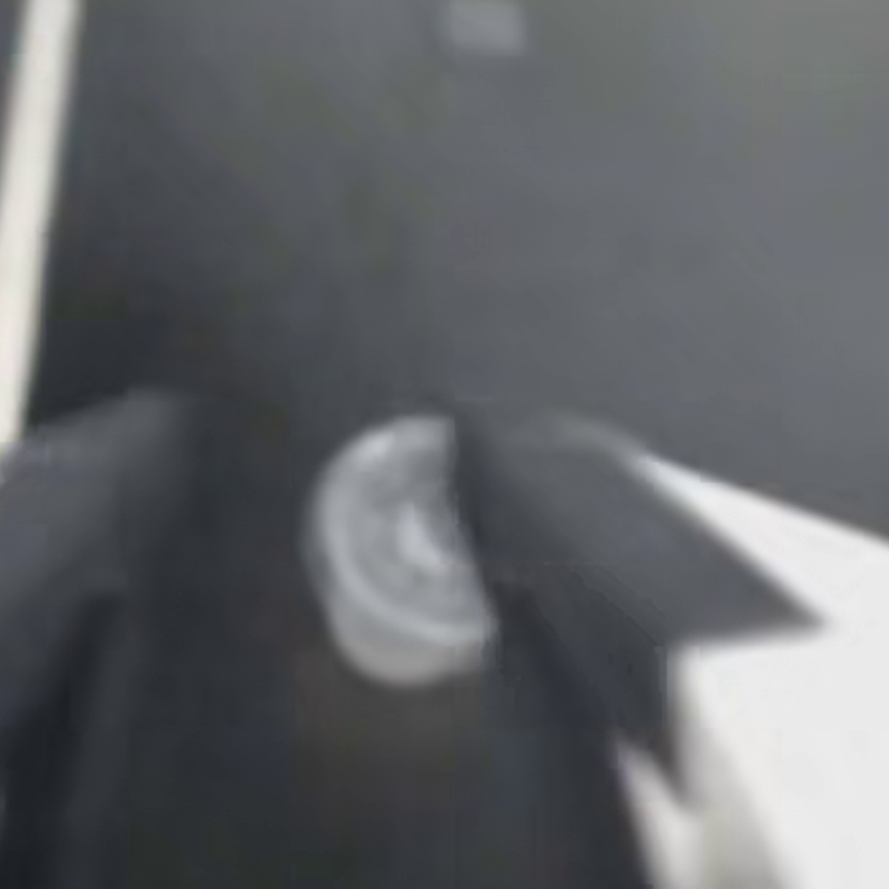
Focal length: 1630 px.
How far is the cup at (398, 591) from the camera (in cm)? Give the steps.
True span ≈ 4.5 cm
Edges: (367, 429), (417, 684)
Span in pixels = √((417 − 367)² + (684 − 429)²) = 260 px
Distance from the camera = focal length × true span / span in pixels = 1630 × 4.5 / 260 = 28.2 cm
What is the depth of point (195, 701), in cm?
27.3
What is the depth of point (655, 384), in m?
0.329
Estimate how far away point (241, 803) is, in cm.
26.5
